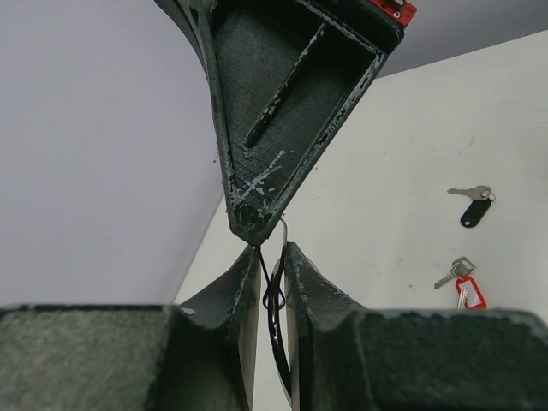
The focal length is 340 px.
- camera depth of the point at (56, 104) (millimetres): 598
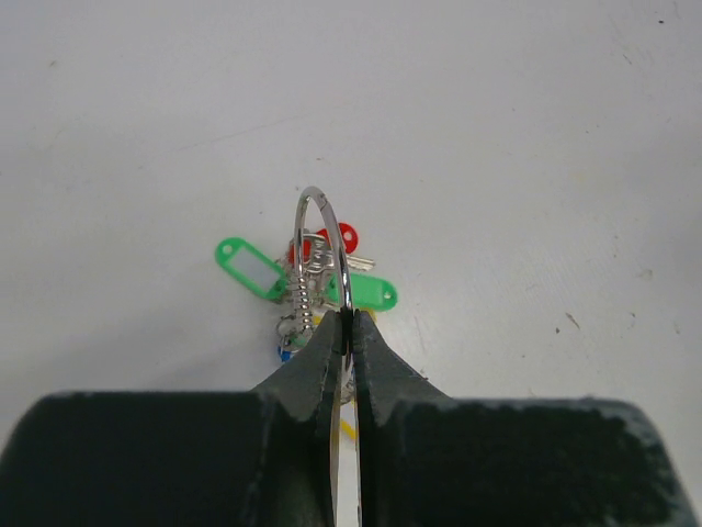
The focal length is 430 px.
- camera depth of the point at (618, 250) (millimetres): 341
